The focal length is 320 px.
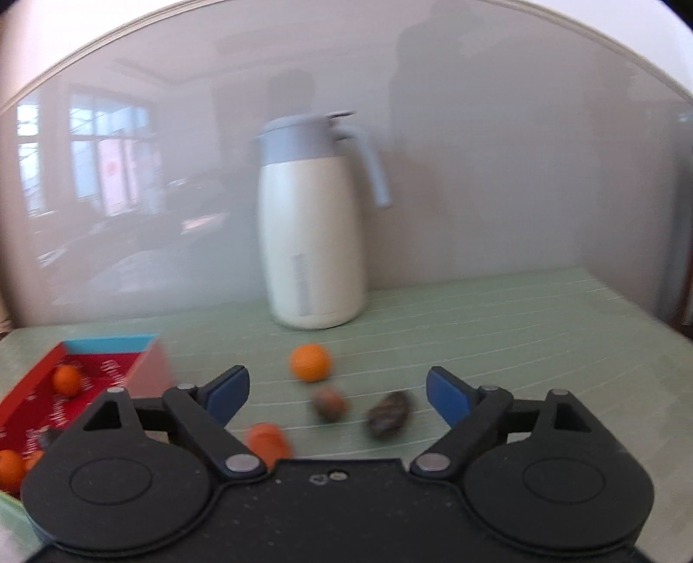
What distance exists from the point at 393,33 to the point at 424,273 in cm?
39.9

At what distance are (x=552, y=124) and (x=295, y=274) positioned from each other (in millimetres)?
525

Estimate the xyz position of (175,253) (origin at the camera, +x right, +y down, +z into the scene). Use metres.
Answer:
(-0.266, -0.067, 0.479)

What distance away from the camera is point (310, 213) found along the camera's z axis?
0.354 metres

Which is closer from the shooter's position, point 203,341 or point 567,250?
point 203,341

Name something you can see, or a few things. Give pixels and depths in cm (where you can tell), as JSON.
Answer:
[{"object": "box", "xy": [38, 381]}, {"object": "orange-red fruit", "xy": [268, 442], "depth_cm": 19.2}, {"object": "white jug", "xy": [314, 225], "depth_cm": 35.7}]

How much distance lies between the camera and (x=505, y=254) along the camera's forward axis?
1.665 feet

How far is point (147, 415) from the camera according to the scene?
0.077 m

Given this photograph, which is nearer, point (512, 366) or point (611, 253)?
point (512, 366)

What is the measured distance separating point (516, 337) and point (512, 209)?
0.851ft

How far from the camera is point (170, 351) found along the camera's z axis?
1.249 feet

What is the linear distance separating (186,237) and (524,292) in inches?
21.26

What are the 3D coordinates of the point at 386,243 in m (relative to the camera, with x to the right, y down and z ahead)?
(0.076, -0.079, 0.493)

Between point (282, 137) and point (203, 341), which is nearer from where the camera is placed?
point (282, 137)

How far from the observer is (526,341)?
325mm

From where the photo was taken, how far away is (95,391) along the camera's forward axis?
0.290m

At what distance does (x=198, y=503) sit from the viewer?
0.042m

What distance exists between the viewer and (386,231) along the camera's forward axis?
485mm
